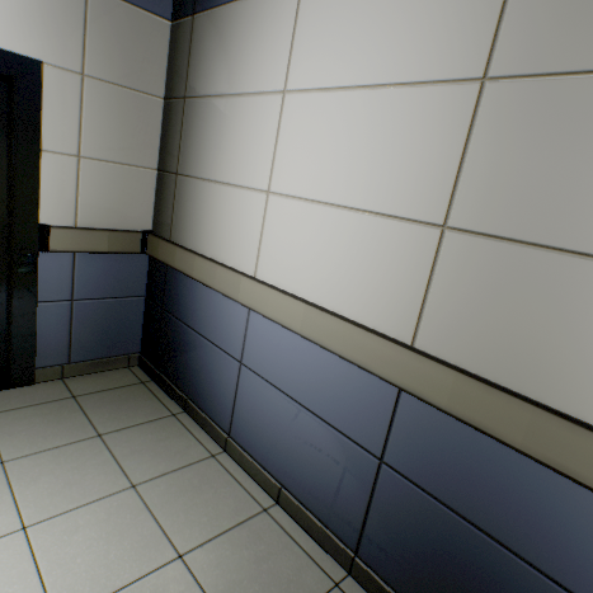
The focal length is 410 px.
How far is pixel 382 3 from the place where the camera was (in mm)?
1626

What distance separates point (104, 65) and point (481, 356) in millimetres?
2779

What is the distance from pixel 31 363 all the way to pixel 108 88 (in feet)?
6.41

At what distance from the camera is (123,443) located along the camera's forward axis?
243cm

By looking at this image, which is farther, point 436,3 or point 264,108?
point 264,108

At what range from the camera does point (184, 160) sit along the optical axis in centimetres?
273

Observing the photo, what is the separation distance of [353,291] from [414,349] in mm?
386

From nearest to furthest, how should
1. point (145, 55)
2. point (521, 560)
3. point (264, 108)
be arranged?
point (521, 560), point (264, 108), point (145, 55)

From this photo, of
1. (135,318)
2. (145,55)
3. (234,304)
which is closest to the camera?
(234,304)

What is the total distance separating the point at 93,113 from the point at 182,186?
2.35ft

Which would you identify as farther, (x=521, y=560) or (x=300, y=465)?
(x=300, y=465)

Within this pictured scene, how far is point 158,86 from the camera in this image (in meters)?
2.84

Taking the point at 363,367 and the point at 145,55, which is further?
the point at 145,55

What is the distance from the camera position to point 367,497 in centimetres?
182

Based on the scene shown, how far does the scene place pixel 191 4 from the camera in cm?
258

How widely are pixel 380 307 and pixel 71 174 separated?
87.4 inches

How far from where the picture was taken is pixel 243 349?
2.39 meters

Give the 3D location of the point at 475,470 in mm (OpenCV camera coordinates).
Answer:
(632, 617, 1480)

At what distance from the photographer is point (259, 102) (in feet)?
7.12

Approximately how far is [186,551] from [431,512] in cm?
109

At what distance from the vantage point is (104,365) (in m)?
3.18

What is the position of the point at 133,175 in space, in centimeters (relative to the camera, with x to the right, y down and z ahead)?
(-119, -88, 291)

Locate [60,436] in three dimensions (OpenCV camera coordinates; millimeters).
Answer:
(-1416, 835, 2386)
